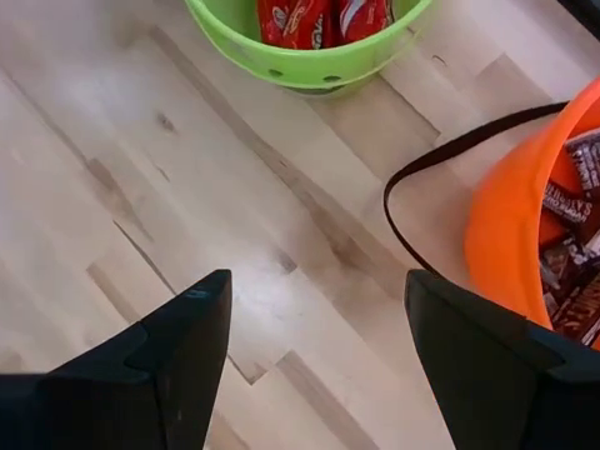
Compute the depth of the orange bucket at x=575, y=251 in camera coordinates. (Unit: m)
about 0.282m

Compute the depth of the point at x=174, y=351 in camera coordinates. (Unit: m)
about 0.064m

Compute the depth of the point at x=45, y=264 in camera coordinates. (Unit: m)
about 0.325m

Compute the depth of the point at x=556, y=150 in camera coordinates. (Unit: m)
about 0.165m

